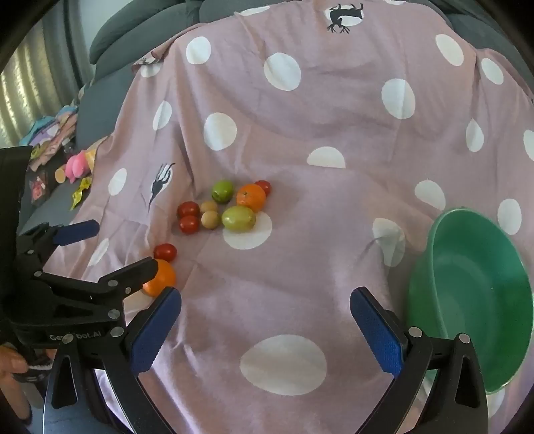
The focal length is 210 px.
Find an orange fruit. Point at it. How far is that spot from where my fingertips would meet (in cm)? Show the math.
Where the fingertips would meet: pixel (268, 284), depth ≈ 12.9 cm
Orange fruit: pixel (251, 196), depth ≈ 27.9 cm
Forward = object depth − fingertip depth = 27.9 − 12.9 = 15.0 cm
Right of the fingertips ≈ -2.2 cm
Down from the fingertips ≈ -7.9 cm
Total distance = √(forward² + right² + down²) = √(15.0² + (-2.2)² + (-7.9)²) = 17.1 cm
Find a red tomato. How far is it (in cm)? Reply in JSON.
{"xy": [190, 223], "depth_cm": 27.3}
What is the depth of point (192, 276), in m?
0.238
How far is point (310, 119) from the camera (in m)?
0.310
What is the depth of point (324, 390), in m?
0.118
